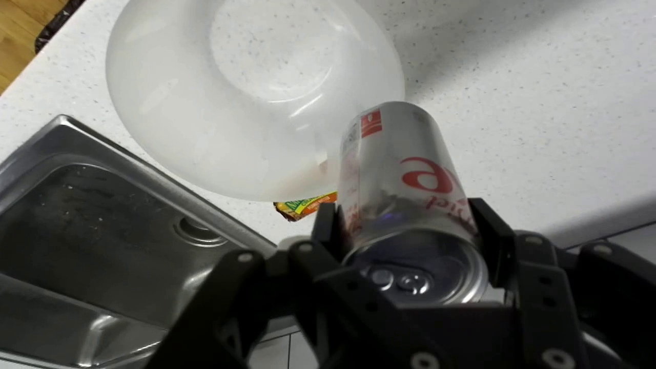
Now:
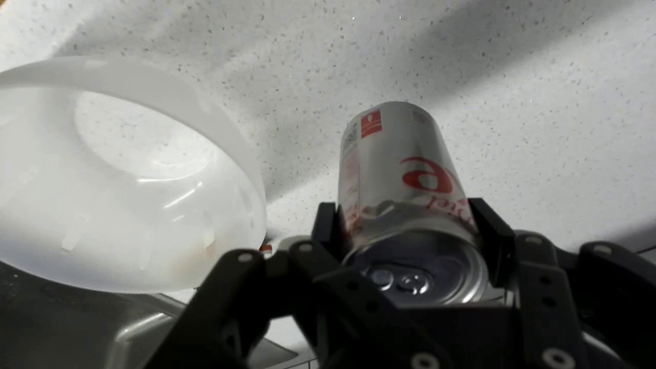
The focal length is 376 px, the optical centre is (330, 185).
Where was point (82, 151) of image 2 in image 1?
[209, 68]
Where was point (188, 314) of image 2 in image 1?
on the gripper
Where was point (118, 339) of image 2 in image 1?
[185, 287]
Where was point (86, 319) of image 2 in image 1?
[157, 266]
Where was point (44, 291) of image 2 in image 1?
[124, 236]
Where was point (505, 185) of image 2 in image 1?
[606, 116]
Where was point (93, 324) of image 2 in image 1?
[163, 270]
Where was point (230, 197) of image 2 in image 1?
[343, 116]
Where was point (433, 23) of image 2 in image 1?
out of view
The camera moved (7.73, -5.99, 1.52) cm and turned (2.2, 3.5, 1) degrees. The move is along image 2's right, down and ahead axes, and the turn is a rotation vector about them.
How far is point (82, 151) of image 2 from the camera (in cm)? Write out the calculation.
In image 1: (209, 68)
Lens distortion: small
With the camera's turn undone = (209, 68) rotated by (-2.2, -3.5, -1) degrees = (183, 84)
Parallax in x = 183 - 82 = 101 px
Pixels from centre = 183 - 330 = -147 px
Depth = (focal length * move right - pixels from centre * move ahead) / parallax = (376 * 7.73 - (-147) * 1.52) / 101 = (2906.48 - (-223.44)) / 101 = 3129.92 / 101 = 31.0 cm
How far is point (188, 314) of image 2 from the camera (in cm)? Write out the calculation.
In image 1: it moves with the camera, so can't triangulate
Depth by eye ≈ 9.4 cm
